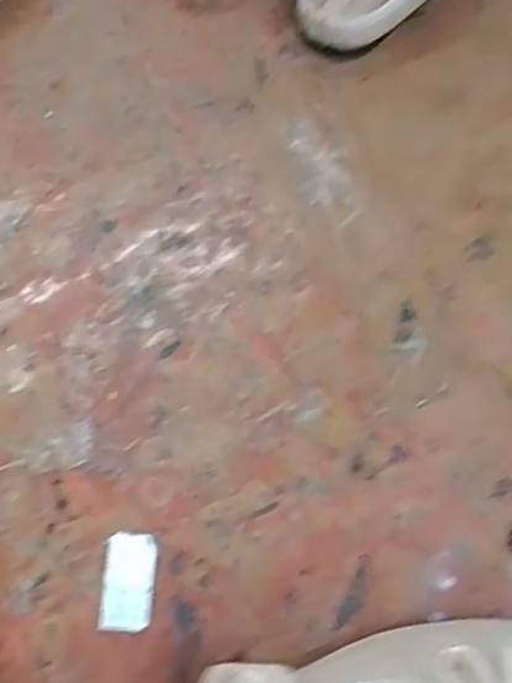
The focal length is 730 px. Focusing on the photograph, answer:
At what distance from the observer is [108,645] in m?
0.333

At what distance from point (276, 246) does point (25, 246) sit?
0.467 ft

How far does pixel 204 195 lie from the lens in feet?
1.370

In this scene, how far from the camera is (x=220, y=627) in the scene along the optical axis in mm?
337

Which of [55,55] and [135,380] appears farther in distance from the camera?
[55,55]

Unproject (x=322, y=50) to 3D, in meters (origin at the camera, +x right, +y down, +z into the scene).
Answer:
(0.041, -0.182, 0.448)

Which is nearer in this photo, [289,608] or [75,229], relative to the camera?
[289,608]

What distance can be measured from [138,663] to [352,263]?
22.5 cm

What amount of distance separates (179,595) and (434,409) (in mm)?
151

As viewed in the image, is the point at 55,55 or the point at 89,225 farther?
the point at 55,55

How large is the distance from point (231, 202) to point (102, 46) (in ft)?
0.471

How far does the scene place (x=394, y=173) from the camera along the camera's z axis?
16.54 inches

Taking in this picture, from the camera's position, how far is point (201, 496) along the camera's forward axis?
1.171ft

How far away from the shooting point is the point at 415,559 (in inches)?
13.48

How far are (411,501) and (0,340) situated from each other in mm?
226

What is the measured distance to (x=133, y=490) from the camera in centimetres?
35.7

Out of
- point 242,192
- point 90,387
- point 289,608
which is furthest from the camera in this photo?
point 242,192

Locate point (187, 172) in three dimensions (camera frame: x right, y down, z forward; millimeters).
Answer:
(-41, -100, 425)

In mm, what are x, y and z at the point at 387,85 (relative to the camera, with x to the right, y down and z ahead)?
(81, -158, 443)

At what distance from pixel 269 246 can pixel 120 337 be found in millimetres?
96

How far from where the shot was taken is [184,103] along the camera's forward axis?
0.441 metres

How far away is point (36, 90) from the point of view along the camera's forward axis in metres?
0.447

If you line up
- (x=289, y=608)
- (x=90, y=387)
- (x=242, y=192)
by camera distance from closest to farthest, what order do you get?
1. (x=289, y=608)
2. (x=90, y=387)
3. (x=242, y=192)
